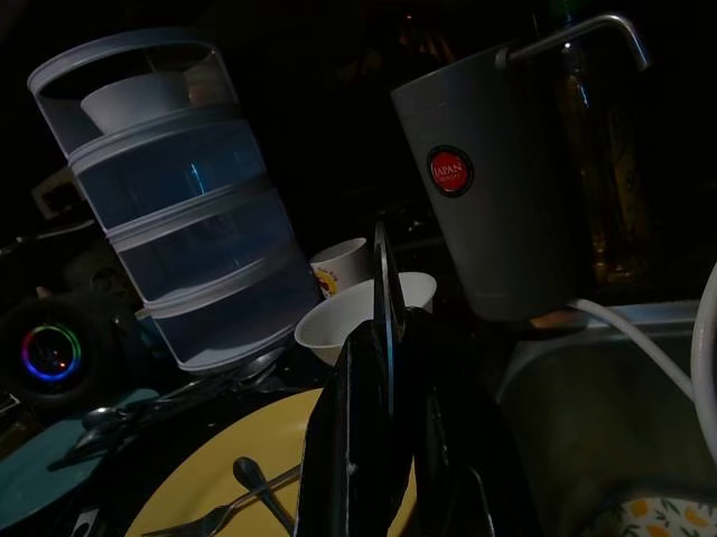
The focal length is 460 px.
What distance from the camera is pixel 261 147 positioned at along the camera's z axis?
638 millimetres

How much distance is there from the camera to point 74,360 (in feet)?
1.912

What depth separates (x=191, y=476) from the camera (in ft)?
1.172

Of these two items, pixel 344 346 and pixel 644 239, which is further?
pixel 644 239

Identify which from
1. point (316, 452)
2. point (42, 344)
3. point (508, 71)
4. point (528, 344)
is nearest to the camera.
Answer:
point (316, 452)

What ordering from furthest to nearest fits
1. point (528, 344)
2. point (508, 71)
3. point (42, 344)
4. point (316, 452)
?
point (42, 344) → point (528, 344) → point (508, 71) → point (316, 452)

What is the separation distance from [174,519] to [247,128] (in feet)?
1.524

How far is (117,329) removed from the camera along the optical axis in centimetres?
60.9

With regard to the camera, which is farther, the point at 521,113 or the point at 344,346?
the point at 521,113

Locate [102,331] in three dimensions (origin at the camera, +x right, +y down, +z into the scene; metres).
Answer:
(-0.337, 0.099, 0.592)

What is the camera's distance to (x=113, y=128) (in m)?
0.529

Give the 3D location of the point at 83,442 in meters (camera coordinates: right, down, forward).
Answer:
(-0.304, 0.207, 0.495)

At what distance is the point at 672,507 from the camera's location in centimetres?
40.4

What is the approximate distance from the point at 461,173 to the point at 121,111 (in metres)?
0.400

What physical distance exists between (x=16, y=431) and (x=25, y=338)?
148mm

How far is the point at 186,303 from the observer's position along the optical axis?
56.4 centimetres

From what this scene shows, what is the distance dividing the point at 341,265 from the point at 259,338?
146 millimetres

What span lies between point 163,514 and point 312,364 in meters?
0.213

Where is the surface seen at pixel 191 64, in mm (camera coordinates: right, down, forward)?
(-212, -248, 575)

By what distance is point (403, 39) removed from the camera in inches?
21.21

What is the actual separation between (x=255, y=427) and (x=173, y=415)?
0.149 metres

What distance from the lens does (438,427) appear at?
6.8 centimetres

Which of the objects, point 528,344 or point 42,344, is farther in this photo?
point 42,344
